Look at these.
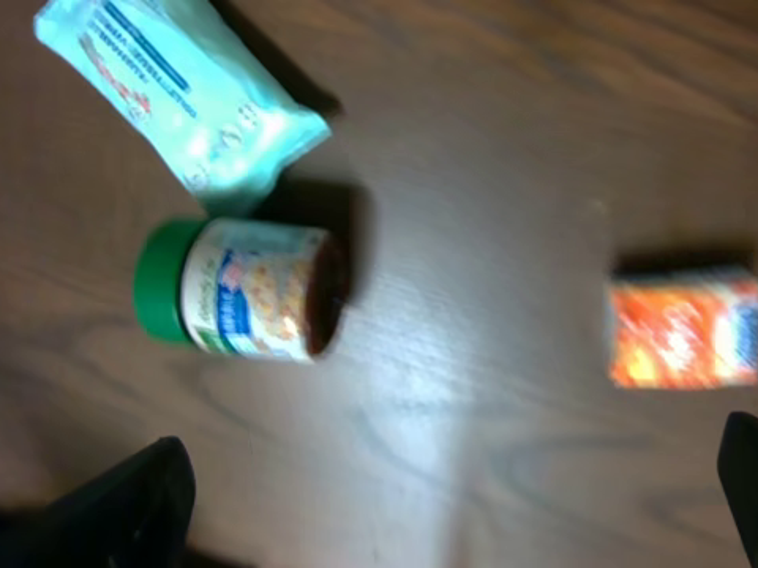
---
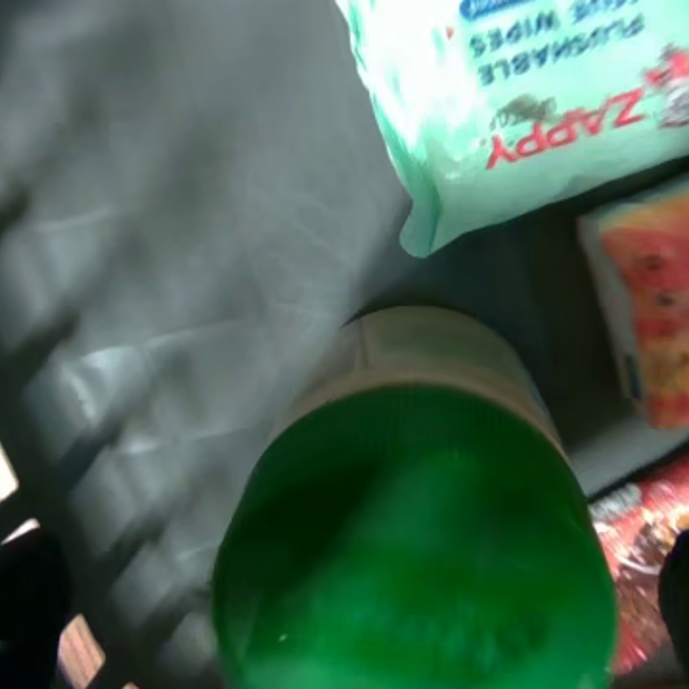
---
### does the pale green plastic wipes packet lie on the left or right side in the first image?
left

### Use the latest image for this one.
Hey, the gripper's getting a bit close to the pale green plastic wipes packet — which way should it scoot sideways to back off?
left

